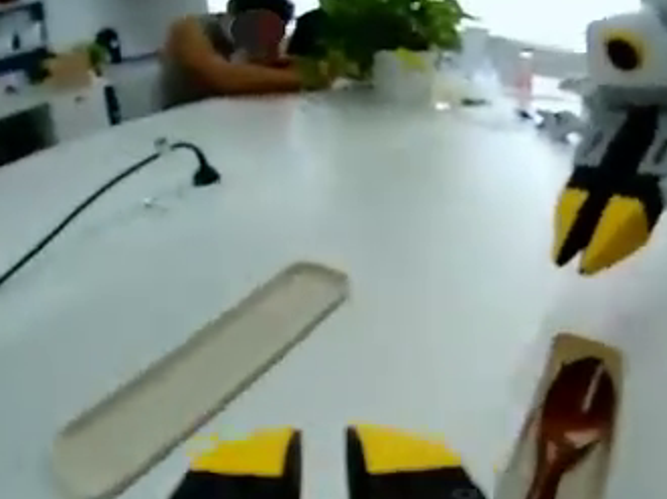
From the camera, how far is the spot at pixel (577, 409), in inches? 7.3 inches
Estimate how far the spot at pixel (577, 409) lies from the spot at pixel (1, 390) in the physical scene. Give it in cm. 36.0 centimeters
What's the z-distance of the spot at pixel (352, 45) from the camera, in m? 0.933 meters
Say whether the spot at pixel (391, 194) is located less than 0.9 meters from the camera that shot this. yes
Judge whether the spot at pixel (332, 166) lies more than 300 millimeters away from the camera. yes
